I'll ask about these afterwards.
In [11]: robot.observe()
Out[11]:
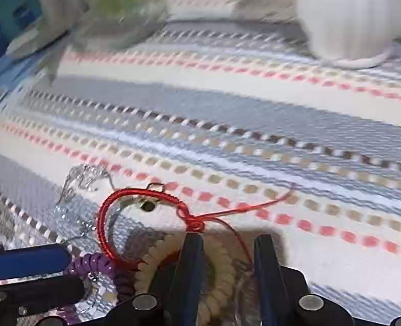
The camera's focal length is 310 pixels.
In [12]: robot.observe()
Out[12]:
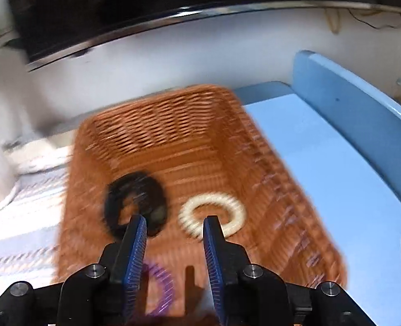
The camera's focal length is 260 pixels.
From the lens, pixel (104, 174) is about 0.283 m away.
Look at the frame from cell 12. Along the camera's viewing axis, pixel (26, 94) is 0.329 m out.
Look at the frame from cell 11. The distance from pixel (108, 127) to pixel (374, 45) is 0.229 m.
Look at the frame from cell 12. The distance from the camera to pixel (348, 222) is 0.222 m.
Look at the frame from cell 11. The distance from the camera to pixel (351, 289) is 0.137 m.
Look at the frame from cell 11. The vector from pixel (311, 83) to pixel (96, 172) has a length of 0.183 m.
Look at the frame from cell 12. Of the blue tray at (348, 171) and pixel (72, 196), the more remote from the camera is the blue tray at (348, 171).
